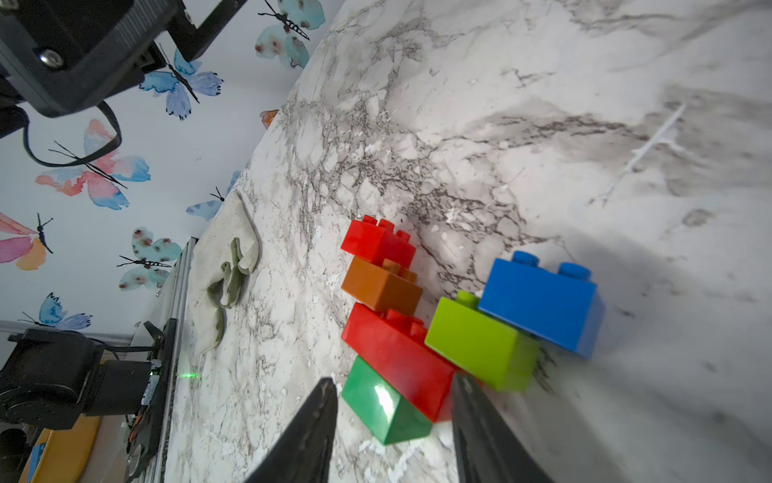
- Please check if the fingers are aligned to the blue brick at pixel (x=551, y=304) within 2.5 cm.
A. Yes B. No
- B. No
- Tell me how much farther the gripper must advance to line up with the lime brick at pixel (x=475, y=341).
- 6 mm
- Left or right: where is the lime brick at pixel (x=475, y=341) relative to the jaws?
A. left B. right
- B. right
